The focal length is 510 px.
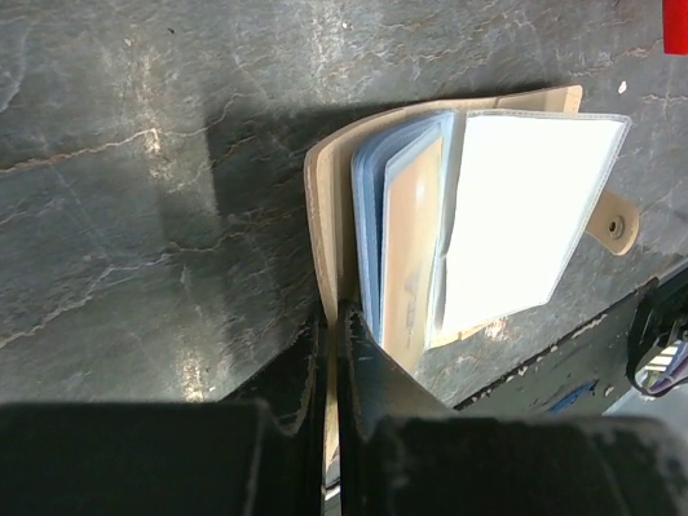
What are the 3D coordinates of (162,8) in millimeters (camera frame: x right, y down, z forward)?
(-39, -54, 108)

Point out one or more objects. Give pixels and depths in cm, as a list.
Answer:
- holder (322,210): 12.1 cm
- orange-brown card (410,247): 14.4 cm

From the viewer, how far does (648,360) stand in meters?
0.418

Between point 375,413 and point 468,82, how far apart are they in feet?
0.452

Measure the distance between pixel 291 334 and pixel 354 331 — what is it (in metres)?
0.057

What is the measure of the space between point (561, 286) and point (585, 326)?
0.213 ft

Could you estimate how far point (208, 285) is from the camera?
142 millimetres

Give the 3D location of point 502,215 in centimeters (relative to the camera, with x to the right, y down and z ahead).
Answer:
(5.5, -1.5, 17.6)

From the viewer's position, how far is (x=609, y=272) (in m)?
0.323

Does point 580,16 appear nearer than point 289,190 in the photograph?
No

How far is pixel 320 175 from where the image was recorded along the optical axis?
118 millimetres

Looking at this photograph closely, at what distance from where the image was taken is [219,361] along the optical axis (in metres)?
0.155

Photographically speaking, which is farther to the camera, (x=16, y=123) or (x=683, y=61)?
(x=683, y=61)

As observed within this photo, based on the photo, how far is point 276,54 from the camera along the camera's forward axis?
0.128 m

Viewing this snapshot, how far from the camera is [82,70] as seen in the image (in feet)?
0.338

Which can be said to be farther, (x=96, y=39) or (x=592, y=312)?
(x=592, y=312)

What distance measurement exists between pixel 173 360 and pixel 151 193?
0.050m

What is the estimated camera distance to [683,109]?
11.76 inches
